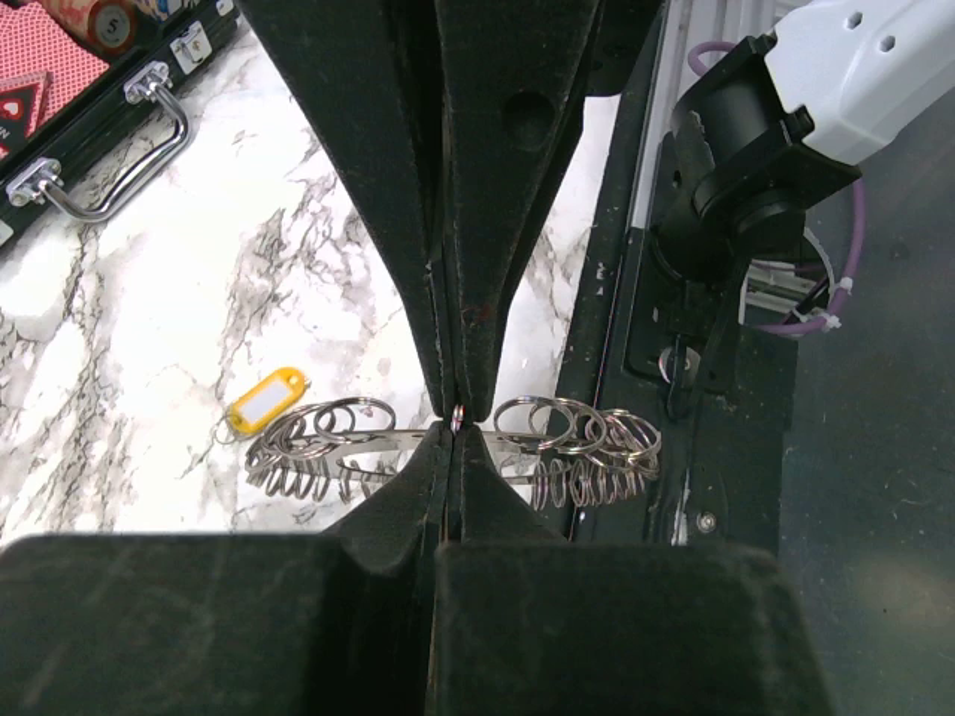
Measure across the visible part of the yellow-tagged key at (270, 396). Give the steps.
Real span ≈ 5.2 cm
Edges: (231, 429), (302, 372)
Span in the image = √((302 - 231)² + (429 - 372)²) = 91 px
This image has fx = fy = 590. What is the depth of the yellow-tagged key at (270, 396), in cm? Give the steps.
Depth = focal length × real span / span in the image = 590 × 5.2 / 91 = 33.7 cm
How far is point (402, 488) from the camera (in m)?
0.099
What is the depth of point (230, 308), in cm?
36.5
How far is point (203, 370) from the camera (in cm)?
35.1
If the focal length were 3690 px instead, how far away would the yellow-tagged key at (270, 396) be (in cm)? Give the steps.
Depth = focal length × real span / span in the image = 3690 × 5.2 / 91 = 210.9 cm
